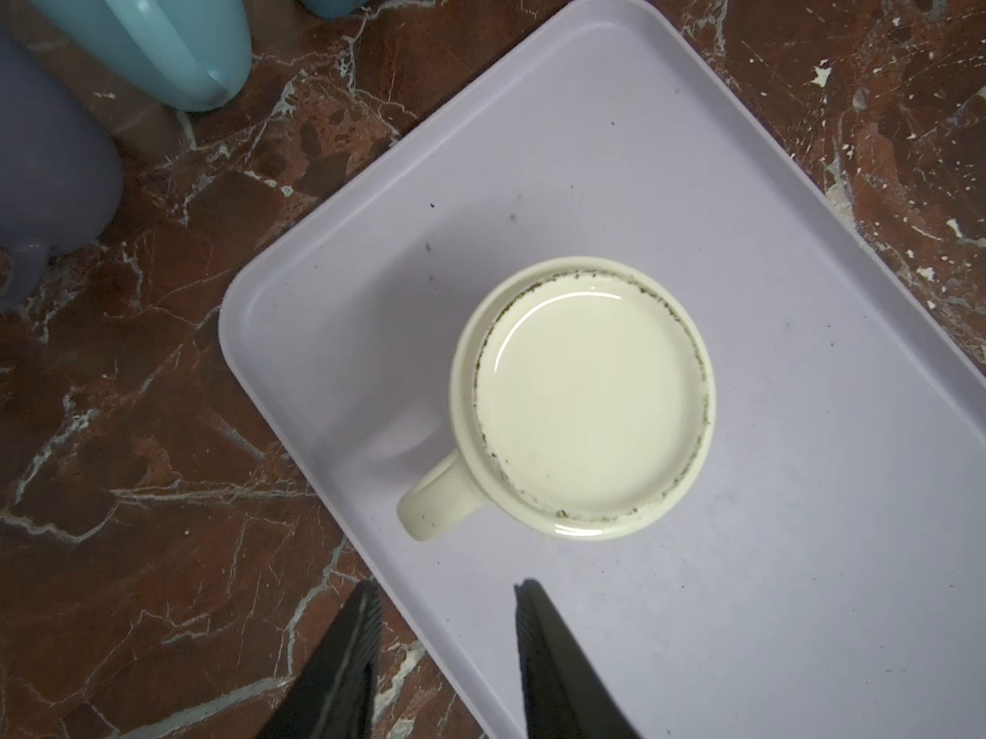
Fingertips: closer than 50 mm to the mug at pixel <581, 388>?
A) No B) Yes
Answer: A) No
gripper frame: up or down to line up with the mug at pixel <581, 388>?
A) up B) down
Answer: A) up
